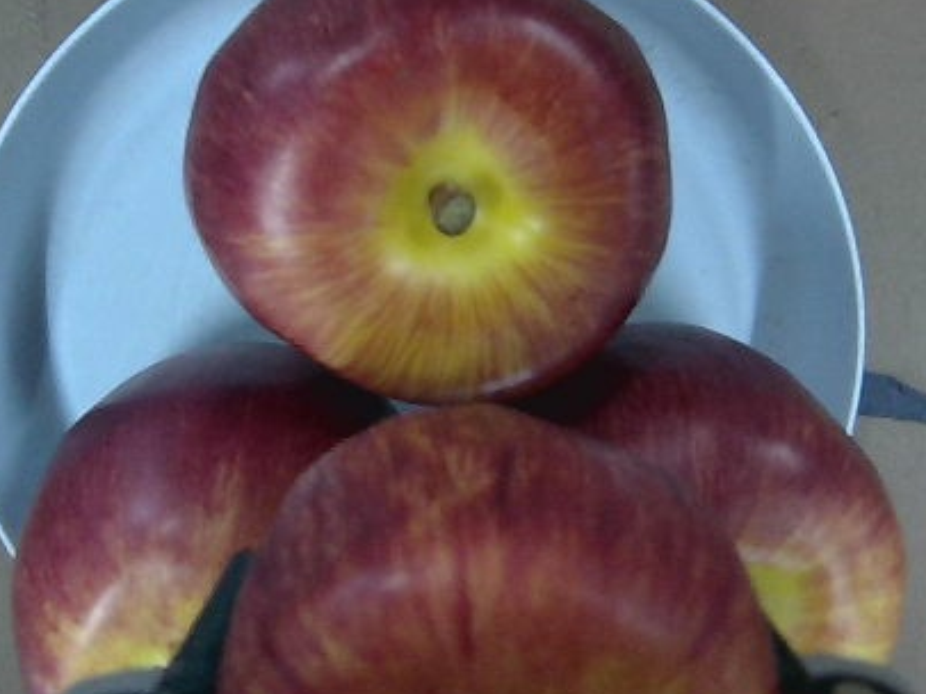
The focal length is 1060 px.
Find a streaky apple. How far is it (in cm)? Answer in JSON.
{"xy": [427, 151], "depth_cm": 15.0}
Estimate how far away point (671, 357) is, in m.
0.183
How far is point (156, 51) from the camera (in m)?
0.209
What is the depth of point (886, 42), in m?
0.219
